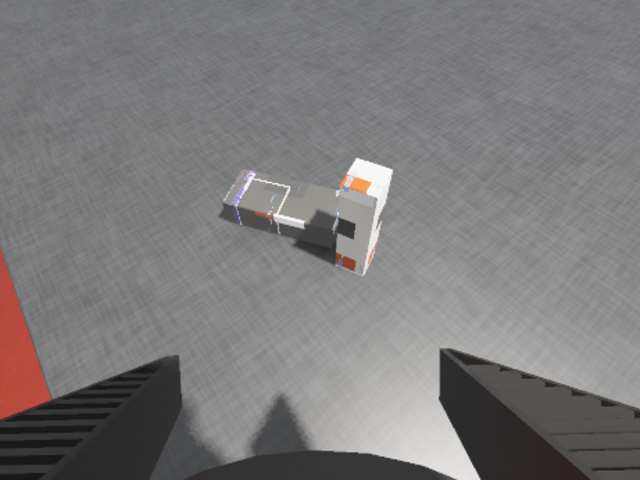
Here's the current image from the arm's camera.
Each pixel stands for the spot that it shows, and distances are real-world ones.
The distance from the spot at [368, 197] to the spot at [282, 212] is 9.9 centimeters.
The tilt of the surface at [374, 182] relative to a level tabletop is 1°.
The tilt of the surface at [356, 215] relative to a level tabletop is 90°.
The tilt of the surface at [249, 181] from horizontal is 0°.
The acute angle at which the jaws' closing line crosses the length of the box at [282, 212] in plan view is 20°.
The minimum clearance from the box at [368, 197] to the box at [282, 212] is 0.9 centimeters.
